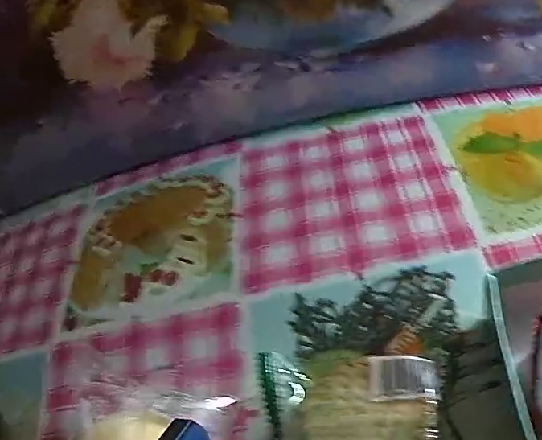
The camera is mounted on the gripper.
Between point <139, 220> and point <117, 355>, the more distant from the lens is point <139, 220>.
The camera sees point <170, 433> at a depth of 3.9 inches.
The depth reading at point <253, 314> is 9.4 inches.
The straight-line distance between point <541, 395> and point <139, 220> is 10.2 inches.
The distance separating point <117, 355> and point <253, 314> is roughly 3.1 inches.
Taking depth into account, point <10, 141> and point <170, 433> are 13.3 inches apart.
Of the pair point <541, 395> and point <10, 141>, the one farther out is point <10, 141>.
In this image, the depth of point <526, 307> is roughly 7.3 inches.
